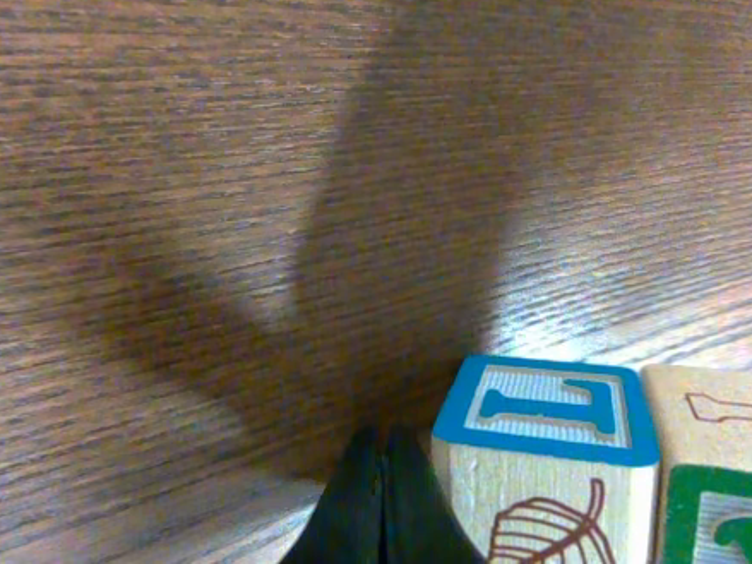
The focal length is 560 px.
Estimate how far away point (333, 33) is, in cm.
8.3
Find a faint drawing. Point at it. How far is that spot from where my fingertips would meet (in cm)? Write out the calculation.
Where the fingertips would meet: at (384, 454), depth ~ 9.5 cm
Faint drawing: at (543, 532), depth ~ 7.6 cm
Forward = object depth - fingertip depth = 7.6 - 9.5 = -1.9 cm
Right of the fingertips ~ 2.2 cm
Down from the fingertips ~ 0.4 cm
Total distance = sqrt(forward**2 + right**2 + down**2) = sqrt((-1.9)**2 + 2.2**2 + 0.4**2) = 2.9 cm
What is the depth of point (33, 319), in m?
0.072
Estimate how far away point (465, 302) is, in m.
0.103
